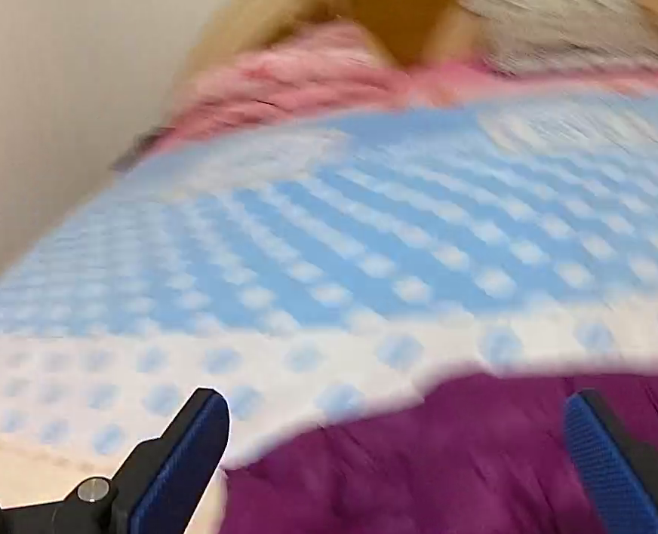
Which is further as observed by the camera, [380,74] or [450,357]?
[380,74]

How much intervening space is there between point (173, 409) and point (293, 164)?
0.534 metres

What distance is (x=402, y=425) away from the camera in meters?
0.252

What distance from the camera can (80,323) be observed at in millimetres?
484

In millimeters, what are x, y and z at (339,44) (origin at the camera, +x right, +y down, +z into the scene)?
(17, -654, 1263)

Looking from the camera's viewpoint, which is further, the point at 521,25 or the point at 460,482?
the point at 521,25

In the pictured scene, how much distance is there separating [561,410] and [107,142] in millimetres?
2130

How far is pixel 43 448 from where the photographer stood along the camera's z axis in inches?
12.75

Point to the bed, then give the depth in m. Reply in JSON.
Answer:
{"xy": [375, 243], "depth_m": 0.487}

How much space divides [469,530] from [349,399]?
5.42 inches

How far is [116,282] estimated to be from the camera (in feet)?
1.817

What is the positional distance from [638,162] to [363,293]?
44.5cm

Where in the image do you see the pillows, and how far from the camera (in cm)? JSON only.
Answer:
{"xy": [571, 32], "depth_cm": 107.4}

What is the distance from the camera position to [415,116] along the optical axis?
91.2 cm

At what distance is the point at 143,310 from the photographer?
0.475 m

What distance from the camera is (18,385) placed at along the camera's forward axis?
1.337ft

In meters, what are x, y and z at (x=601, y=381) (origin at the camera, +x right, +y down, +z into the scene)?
(0.163, 0.071, 0.240)

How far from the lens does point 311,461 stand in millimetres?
239

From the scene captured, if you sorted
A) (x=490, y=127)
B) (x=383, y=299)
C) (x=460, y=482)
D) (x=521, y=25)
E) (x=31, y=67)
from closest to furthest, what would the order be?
(x=460, y=482) < (x=383, y=299) < (x=490, y=127) < (x=521, y=25) < (x=31, y=67)
